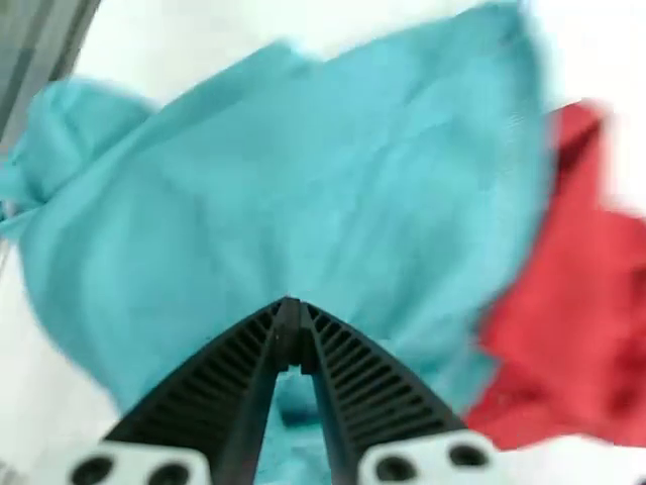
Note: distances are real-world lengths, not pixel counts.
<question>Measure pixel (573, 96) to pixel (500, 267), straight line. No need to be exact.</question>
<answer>80 mm</answer>
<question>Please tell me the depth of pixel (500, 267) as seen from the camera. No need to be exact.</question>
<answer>192 mm</answer>
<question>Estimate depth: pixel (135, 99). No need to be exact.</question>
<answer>248 mm</answer>
